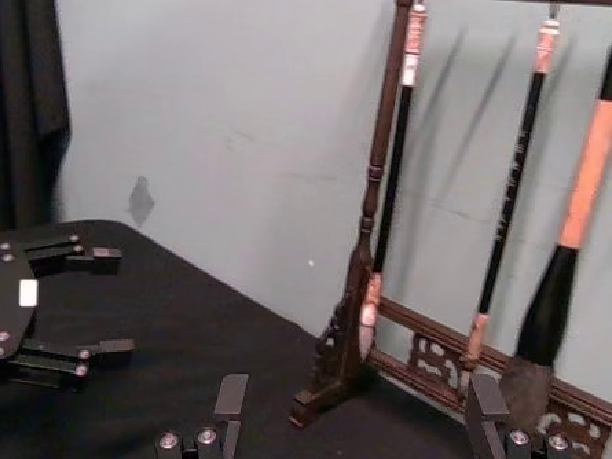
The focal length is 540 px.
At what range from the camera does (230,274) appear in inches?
25.74

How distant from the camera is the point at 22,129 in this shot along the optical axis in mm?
891

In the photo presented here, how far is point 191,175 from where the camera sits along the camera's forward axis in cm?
67.8

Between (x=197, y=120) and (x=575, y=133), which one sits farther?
(x=197, y=120)

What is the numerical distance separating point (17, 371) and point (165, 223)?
0.457 metres

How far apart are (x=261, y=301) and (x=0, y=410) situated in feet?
0.901

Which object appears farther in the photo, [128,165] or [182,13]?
[128,165]

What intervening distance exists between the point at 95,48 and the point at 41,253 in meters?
0.549

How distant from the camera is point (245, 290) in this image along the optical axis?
63.8 cm

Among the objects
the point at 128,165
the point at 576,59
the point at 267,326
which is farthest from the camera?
the point at 128,165

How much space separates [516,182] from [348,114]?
8.13 inches

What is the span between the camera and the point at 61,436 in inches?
15.67

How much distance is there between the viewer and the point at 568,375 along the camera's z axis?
38.1 cm

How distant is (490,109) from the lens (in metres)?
0.389

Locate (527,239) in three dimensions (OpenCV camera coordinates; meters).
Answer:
(0.161, 0.008, 0.386)

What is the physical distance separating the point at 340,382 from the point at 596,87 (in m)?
0.292

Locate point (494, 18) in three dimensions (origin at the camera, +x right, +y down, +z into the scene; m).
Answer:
(0.134, -0.150, 0.375)

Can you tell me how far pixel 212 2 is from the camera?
595 mm

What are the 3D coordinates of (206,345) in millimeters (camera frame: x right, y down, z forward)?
(-94, 112, 528)

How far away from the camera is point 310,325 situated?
1.862 ft

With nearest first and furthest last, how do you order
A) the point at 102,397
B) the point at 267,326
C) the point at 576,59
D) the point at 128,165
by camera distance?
the point at 576,59
the point at 102,397
the point at 267,326
the point at 128,165

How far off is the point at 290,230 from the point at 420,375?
0.221 metres

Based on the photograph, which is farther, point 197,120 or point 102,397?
point 197,120
